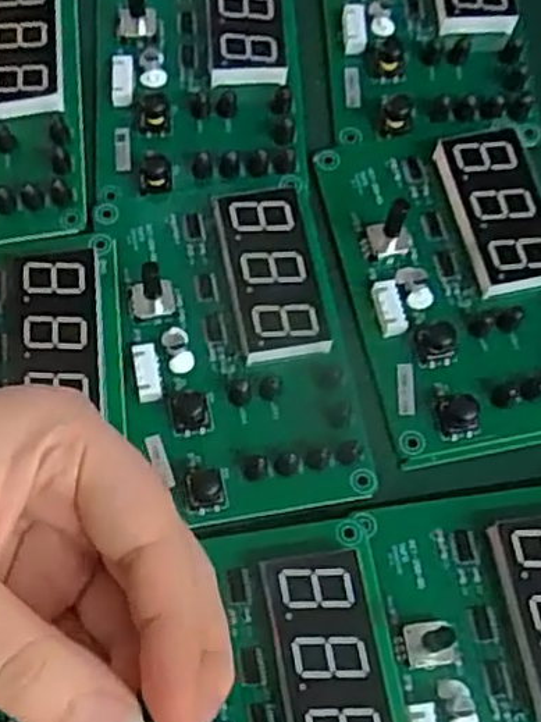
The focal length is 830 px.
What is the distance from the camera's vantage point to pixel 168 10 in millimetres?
342

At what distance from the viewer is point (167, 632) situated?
0.544 ft

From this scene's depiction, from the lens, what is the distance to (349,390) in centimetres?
27.5

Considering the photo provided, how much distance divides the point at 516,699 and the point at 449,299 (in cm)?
13.3

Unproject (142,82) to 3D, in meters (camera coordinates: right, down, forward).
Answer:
(-0.049, -0.103, 0.324)

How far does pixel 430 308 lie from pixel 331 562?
101 mm

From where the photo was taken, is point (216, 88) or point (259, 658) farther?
point (216, 88)

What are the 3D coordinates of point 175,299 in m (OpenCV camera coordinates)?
(-0.032, -0.020, 0.283)

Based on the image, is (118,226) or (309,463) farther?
(118,226)

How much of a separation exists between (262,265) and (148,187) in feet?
0.18

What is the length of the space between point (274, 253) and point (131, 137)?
0.248 ft

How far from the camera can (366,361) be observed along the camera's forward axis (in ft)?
0.94

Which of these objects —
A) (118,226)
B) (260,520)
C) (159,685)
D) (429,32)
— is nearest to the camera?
(159,685)

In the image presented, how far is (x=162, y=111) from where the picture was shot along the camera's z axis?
31.5 cm

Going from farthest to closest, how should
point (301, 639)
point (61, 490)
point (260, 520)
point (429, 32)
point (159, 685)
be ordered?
point (429, 32), point (260, 520), point (301, 639), point (61, 490), point (159, 685)

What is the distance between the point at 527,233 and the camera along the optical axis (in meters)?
0.30

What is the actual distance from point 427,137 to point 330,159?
0.04m

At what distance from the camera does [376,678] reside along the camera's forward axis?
23.0 centimetres

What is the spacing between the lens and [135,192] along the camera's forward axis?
30.4 cm

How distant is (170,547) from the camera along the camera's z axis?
0.18 metres

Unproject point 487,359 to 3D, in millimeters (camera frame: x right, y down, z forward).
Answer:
(73, 1, 293)

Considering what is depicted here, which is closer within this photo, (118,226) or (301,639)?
(301,639)

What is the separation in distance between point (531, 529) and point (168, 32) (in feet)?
0.75
